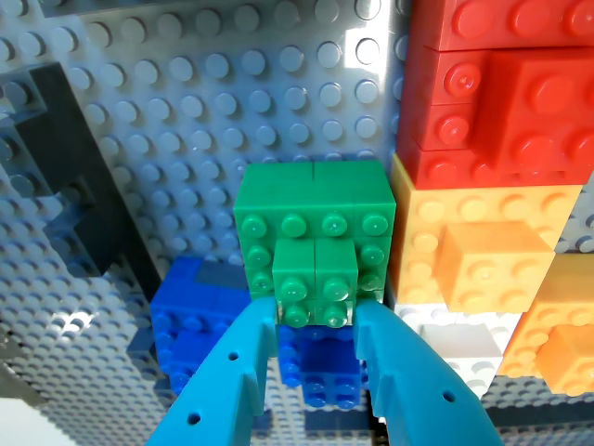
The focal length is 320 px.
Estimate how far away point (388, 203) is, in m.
0.062
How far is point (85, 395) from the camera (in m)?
0.159
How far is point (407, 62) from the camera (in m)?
0.065
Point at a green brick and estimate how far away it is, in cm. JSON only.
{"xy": [337, 269], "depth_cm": 6.0}
